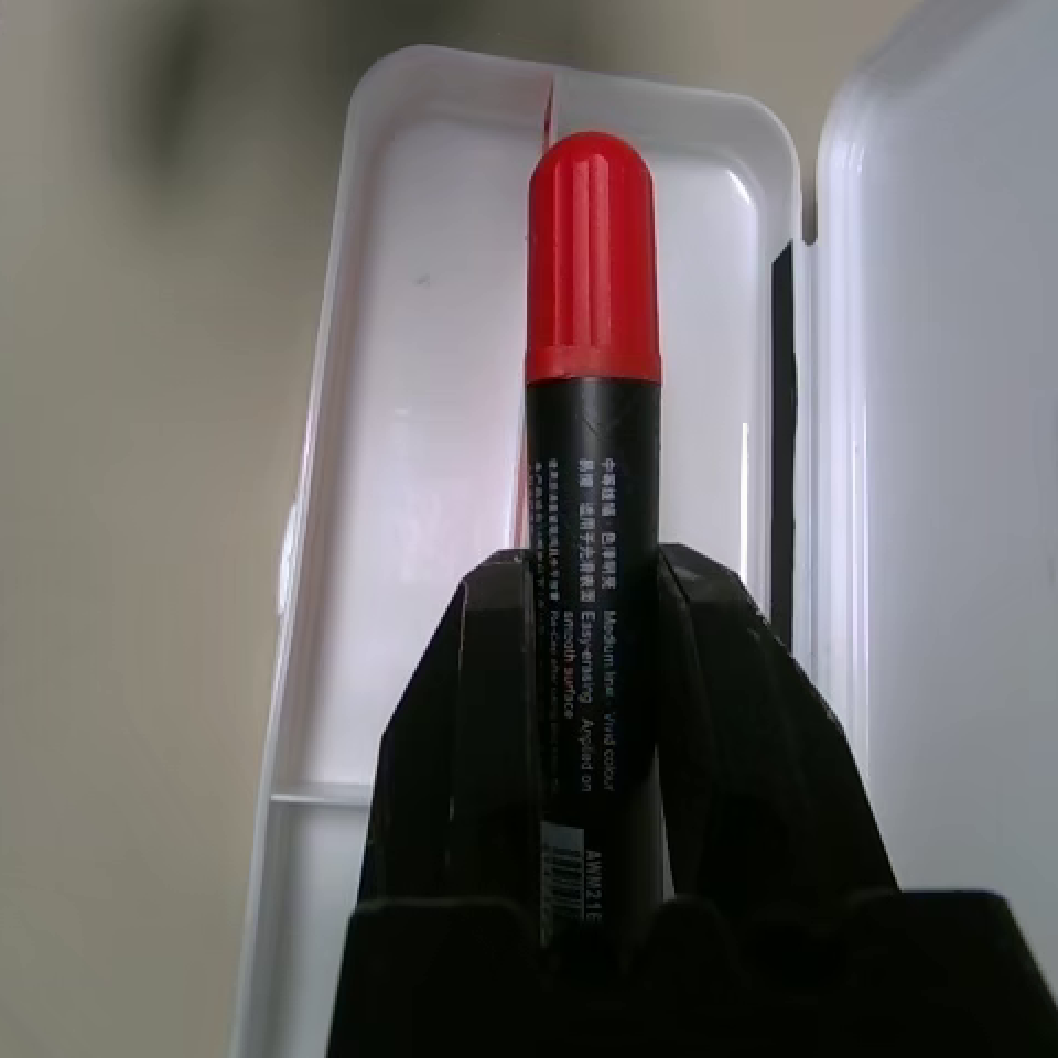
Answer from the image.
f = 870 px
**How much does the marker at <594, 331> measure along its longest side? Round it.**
10 cm

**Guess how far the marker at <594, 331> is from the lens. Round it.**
11 cm

